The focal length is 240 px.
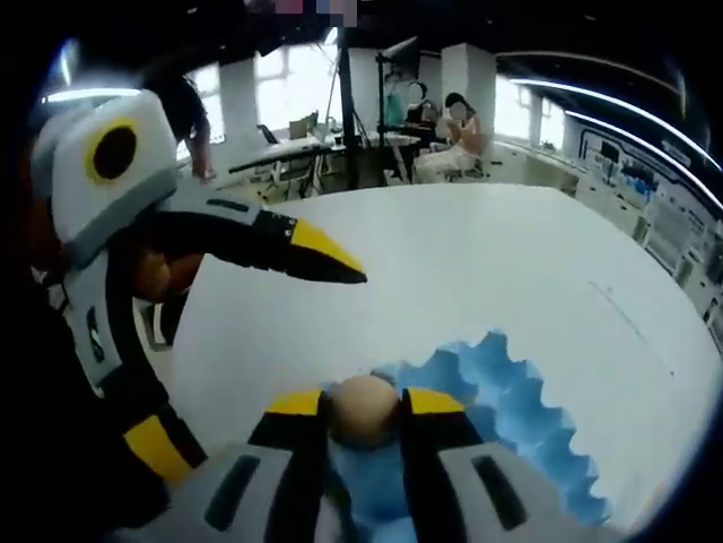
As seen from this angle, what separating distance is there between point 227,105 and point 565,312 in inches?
180.79

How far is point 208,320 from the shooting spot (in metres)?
0.218

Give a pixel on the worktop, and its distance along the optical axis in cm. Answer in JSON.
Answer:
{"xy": [475, 272], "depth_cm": 27.5}

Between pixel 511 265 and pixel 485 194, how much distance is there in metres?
0.342

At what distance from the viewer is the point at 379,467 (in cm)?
9.8

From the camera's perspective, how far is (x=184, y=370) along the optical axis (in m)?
0.166

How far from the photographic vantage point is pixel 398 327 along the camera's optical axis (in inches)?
8.34

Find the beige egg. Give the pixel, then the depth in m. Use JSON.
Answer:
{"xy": [364, 407], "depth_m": 0.099}

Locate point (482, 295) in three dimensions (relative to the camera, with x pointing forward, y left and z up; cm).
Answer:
(24.0, -13.1, -1.8)

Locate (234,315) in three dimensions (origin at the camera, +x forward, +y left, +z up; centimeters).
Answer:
(22.6, 14.0, -3.8)

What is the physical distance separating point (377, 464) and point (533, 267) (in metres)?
0.320

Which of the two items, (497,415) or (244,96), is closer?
(497,415)

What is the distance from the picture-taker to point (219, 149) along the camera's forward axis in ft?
10.133

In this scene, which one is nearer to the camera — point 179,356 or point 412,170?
point 179,356

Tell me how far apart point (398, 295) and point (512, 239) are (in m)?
0.254

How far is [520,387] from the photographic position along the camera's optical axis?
128 mm

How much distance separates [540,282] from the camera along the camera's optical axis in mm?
254

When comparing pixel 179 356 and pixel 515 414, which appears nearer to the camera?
pixel 515 414

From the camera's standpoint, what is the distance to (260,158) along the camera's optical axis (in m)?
0.481
